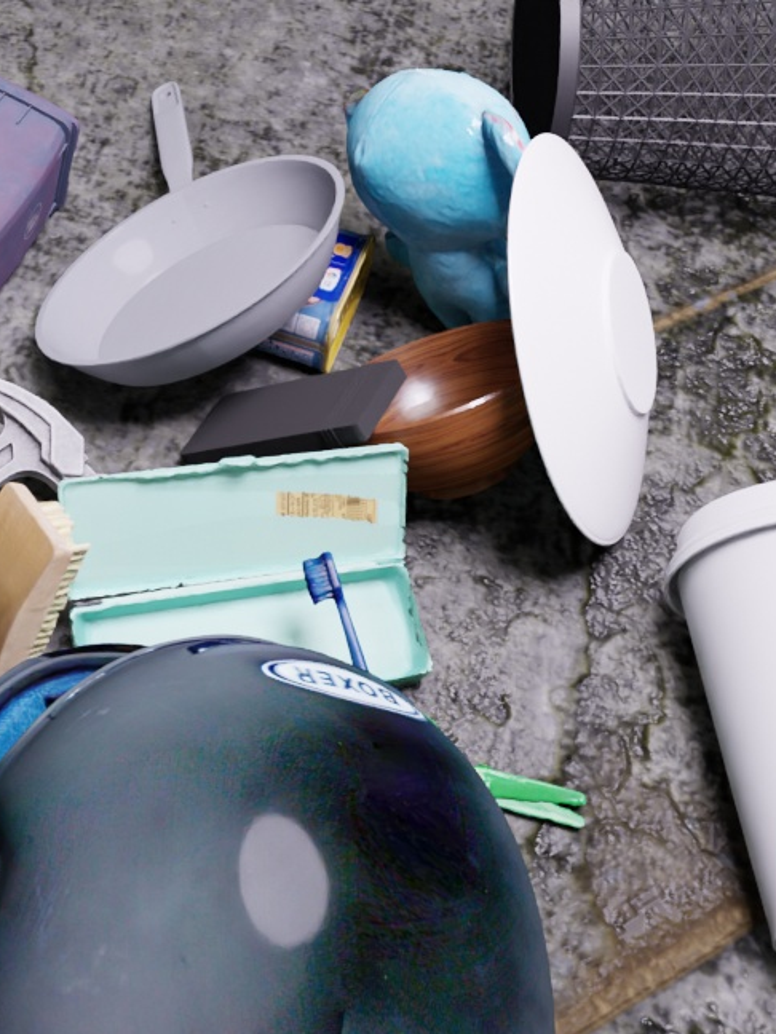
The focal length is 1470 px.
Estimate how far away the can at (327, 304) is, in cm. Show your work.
Opposite edges: (349, 231), (291, 363)
Physical size across the line of sight ≈ 9.1 cm
Size in the image = √((349 − 291)² + (363 − 231)²) = 144 px
Distance from the camera = focal length × physical size / size in the image = 1470 × 9.1 / 144 = 92.9 cm
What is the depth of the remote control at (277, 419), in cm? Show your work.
Opposite edges: (187, 442), (394, 400)
Physical size across the line of sight ≈ 11.9 cm
Size in the image = √((394 − 187)² + (442 − 400)²) = 211 px
Distance from the camera = focal length × physical size / size in the image = 1470 × 11.9 / 211 = 82.9 cm
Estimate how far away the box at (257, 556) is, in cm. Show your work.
Opposite edges: (68, 596), (415, 599)
Physical size across the line of sight ≈ 18.1 cm
Size in the image = √((415 − 68)² + (599 − 596)²) = 347 px
Distance from the camera = focal length × physical size / size in the image = 1470 × 18.1 / 347 = 76.7 cm
